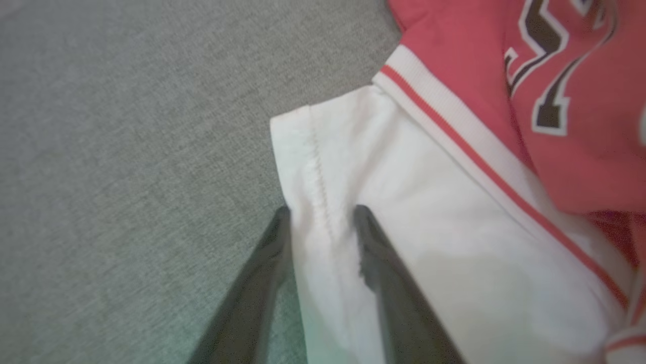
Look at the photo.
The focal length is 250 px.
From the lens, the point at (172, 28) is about 4.2 inches away.
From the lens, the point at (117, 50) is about 4.1 inches away.
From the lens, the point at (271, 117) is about 4.0 inches away.
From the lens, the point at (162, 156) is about 3.9 inches away.
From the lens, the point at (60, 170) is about 3.8 inches away.
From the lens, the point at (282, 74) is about 4.1 inches away.
